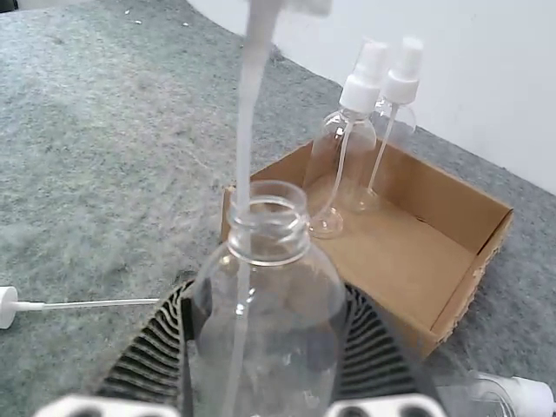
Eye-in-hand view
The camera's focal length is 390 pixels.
Q: Which is further off, point 24,41 or point 82,147?
A: Point 24,41 is further away.
Q: Give me the depth of point 142,204.
A: 341 mm.
Q: Tell me how far it is between point 24,41 and point 175,205.
A: About 358 mm.
